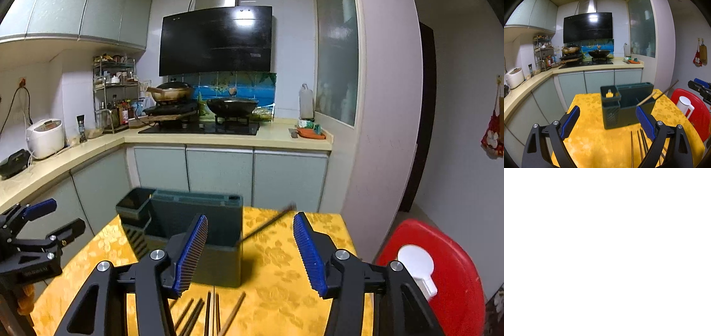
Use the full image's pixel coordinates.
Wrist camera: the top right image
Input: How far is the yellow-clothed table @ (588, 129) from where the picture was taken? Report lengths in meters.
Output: ~0.293 m
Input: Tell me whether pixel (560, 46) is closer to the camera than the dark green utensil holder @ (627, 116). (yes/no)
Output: No
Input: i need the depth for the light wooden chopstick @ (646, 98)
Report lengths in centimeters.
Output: ~24.3 cm
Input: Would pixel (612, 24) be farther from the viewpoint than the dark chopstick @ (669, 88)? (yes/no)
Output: Yes
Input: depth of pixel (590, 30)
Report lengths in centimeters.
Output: ~104.5 cm
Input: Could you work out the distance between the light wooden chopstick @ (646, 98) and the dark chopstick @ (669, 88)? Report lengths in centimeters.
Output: ~10.3 cm
